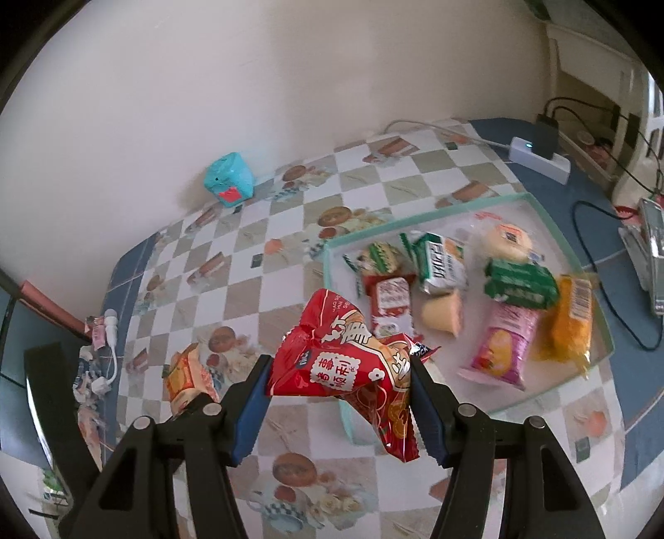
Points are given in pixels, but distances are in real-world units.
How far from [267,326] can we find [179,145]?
45.2 cm

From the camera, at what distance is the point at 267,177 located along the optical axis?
0.497 meters

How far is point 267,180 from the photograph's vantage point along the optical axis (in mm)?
494

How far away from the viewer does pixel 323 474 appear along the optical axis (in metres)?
0.213

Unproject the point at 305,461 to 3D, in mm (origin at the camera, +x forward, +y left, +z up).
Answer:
(224, 32, -177)

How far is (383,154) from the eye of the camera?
41.4 centimetres

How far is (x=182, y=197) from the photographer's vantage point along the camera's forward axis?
0.525 metres

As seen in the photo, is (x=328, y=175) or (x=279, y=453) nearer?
(x=279, y=453)

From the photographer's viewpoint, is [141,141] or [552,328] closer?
[552,328]

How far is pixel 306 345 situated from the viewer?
10.6 cm

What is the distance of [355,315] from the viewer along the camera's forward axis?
4.69 inches

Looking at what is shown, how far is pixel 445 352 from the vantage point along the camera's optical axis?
0.767 feet

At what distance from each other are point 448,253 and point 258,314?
0.812ft

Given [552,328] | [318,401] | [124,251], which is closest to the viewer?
[552,328]

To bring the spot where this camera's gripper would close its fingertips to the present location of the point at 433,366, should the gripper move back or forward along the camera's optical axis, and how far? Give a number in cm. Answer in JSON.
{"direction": "forward", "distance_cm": 8.7}

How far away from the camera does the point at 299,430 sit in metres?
0.243

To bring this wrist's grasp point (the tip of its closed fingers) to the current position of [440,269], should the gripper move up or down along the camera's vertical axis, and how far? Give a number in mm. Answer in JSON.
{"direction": "up", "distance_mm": 59}

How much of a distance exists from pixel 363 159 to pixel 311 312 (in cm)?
39.7

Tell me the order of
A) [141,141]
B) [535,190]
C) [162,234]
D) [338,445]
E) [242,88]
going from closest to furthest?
[338,445] < [535,190] < [242,88] < [141,141] < [162,234]

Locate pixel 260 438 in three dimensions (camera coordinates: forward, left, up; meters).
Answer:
(0.251, 0.088, -0.167)

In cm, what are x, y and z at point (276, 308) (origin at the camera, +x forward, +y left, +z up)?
(32.8, 7.8, -2.1)

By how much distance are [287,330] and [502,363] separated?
0.781ft

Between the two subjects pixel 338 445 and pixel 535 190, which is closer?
pixel 338 445

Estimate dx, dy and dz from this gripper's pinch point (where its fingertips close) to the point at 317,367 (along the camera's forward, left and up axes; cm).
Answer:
(-3.5, 0.8, 0.8)

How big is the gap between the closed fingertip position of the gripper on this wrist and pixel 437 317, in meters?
0.134

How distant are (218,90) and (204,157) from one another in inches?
6.38

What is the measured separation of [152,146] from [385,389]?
2.090 feet
